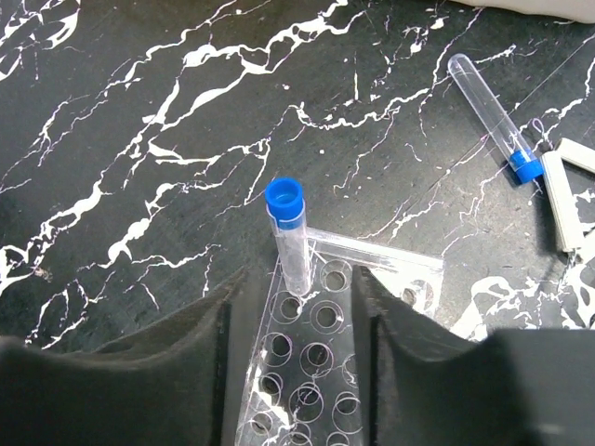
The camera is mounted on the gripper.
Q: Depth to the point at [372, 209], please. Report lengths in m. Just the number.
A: 0.220
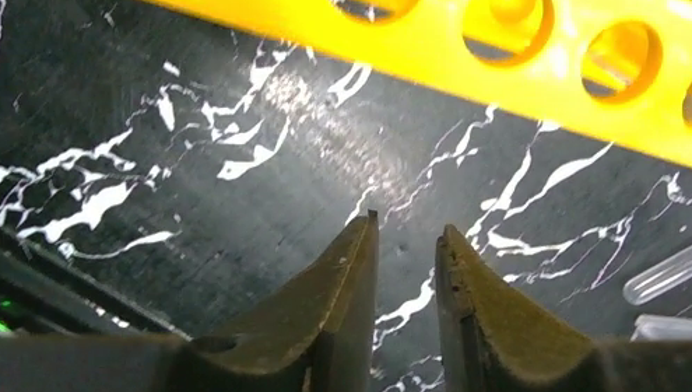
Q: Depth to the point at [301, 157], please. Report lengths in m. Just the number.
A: 0.241
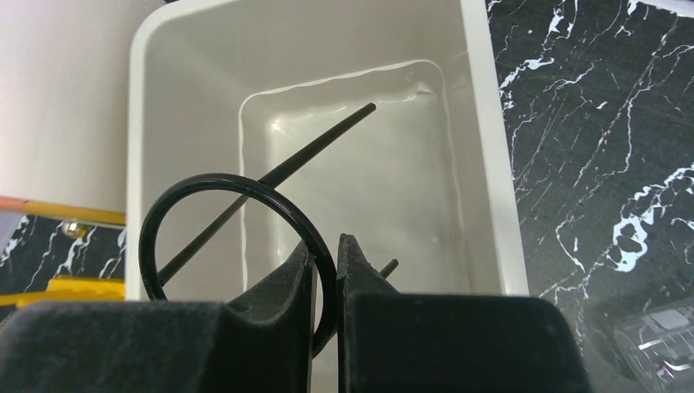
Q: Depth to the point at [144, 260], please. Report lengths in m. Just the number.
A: 0.136
